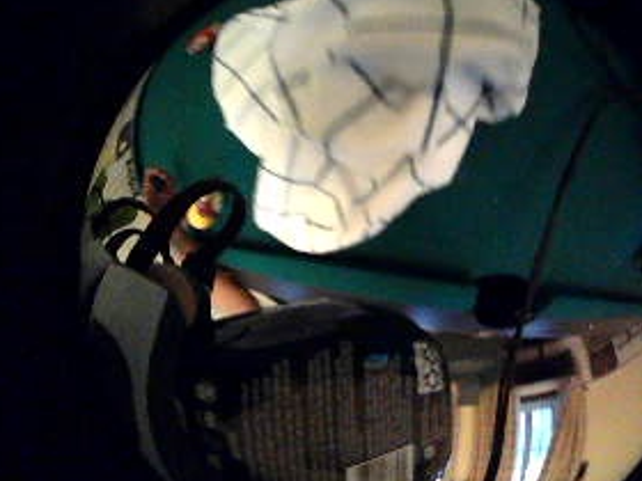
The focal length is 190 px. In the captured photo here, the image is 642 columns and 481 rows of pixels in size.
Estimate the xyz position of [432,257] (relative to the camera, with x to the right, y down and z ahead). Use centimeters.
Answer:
(13.2, 2.0, 19.8)

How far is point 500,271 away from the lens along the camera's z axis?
0.152m

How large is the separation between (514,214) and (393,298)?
18.1 cm

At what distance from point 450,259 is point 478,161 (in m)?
0.123

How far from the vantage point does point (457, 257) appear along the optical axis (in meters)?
0.179

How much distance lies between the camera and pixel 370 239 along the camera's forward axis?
0.229 m

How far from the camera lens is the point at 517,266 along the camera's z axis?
0.136 m

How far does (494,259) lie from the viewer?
15.3cm

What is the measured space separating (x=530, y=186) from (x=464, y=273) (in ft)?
0.448

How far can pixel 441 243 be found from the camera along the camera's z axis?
0.182 meters

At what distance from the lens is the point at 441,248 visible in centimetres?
18.5

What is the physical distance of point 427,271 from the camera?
21.1cm

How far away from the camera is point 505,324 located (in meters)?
0.156

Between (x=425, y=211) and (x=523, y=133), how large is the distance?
0.424 feet

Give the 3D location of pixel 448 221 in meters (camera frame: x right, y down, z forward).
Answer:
(0.129, -0.022, 0.163)

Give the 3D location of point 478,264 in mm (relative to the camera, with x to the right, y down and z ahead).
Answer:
(185, 28, 168)

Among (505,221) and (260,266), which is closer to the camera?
(505,221)

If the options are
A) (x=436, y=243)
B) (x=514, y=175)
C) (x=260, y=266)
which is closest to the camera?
(x=514, y=175)

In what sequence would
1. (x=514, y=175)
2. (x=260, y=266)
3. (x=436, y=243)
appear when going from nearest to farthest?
(x=514, y=175) < (x=436, y=243) < (x=260, y=266)

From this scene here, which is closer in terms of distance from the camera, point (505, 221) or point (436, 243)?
point (505, 221)

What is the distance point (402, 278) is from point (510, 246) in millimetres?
140

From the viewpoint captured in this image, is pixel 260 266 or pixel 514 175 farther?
pixel 260 266

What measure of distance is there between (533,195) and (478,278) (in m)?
0.127
